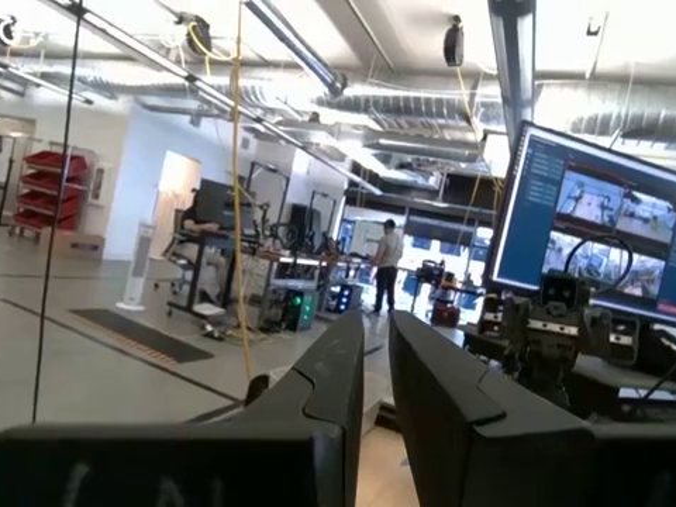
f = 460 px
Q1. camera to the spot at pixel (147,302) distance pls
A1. About 4.943 m from the camera.

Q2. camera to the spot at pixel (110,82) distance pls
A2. About 5.263 m from the camera.

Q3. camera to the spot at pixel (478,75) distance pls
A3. About 3.851 m from the camera.

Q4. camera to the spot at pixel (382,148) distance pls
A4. About 5.395 m from the camera.

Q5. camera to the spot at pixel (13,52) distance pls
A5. About 5.159 m from the camera.

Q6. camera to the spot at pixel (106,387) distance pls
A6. About 2.662 m from the camera.

